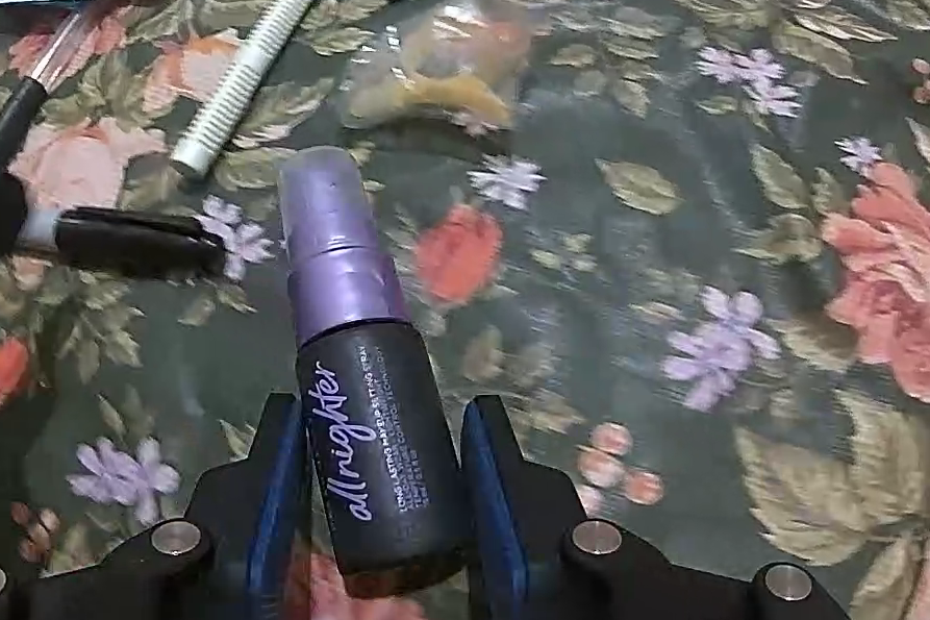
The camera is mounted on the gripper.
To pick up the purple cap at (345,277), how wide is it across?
roughly 1.8 centimetres
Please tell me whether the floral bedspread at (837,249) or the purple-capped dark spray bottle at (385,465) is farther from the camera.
the floral bedspread
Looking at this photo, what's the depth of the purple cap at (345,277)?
roughly 11.8 centimetres
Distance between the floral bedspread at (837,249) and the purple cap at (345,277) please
roughly 11.2 centimetres
